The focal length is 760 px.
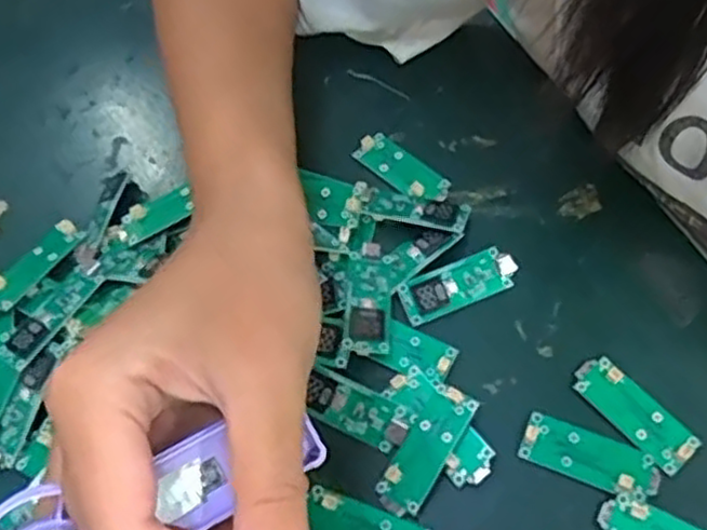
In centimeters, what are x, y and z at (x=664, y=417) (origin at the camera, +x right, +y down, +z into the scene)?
(12.1, 6.0, 29.3)

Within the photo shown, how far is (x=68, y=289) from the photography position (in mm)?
327

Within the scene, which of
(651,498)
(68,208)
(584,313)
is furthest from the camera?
(68,208)

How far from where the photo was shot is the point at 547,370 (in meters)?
0.309

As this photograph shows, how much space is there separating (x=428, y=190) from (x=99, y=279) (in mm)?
149

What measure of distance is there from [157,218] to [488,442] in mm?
171

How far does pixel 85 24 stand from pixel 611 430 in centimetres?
34.9

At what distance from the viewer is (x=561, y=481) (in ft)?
0.941

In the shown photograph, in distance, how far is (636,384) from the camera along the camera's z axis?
29.9cm

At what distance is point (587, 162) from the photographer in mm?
355

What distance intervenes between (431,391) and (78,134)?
0.224 meters

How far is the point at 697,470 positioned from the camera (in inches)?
11.17

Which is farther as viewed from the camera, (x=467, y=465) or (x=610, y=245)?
(x=610, y=245)

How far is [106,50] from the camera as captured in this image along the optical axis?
1.367ft

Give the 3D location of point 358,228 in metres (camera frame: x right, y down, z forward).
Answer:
(0.002, -0.016, 0.339)

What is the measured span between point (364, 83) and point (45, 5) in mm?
195

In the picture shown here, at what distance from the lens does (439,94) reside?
38.6cm

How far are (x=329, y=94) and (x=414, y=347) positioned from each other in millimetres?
153

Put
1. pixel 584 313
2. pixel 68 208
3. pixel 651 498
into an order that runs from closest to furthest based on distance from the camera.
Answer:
pixel 651 498 < pixel 584 313 < pixel 68 208

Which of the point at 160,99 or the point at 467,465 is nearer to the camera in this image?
the point at 467,465

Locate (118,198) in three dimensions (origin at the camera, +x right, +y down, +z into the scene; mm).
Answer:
(-108, -31, 357)

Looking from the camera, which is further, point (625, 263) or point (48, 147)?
point (48, 147)

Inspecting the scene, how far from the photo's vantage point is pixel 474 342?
12.56 inches
